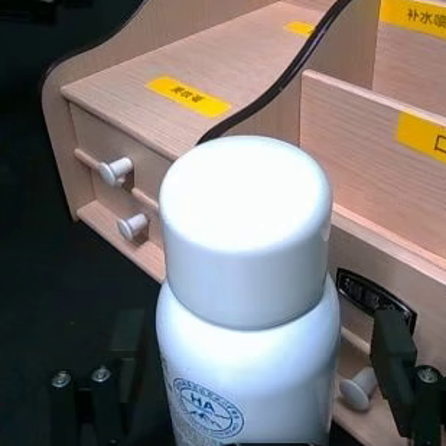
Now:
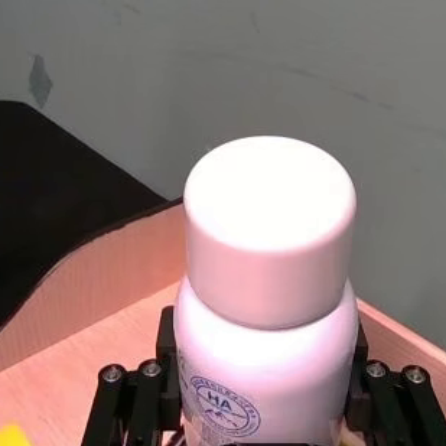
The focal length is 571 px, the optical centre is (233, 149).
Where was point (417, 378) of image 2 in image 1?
on the gripper
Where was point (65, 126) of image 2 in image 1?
out of view
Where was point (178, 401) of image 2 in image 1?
on the gripper
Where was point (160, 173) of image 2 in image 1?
out of view
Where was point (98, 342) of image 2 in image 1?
[216, 37]
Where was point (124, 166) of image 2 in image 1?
out of view
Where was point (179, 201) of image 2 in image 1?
out of view
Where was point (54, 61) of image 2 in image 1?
out of view
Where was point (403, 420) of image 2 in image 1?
on the gripper
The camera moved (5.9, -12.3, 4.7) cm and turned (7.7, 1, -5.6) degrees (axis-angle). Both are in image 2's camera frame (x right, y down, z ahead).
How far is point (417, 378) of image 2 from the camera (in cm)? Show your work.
Same point in image 1: it moves with the camera, so can't triangulate
Depth ≈ 13.7 cm
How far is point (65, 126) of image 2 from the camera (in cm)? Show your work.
Same point in image 1: out of view, so can't triangulate
Depth ≈ 73.3 cm
